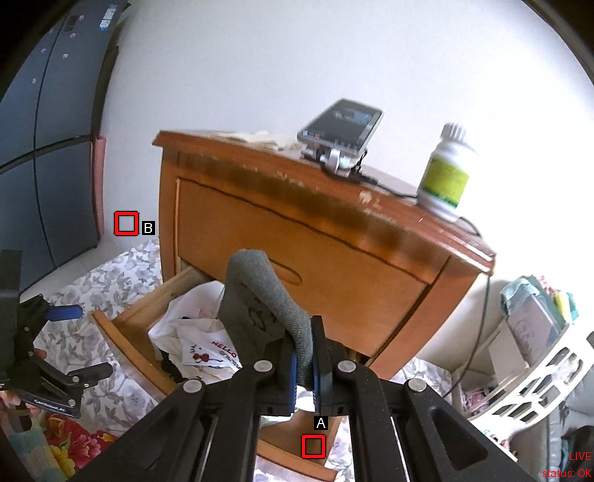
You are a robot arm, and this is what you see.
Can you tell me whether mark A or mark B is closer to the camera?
mark A
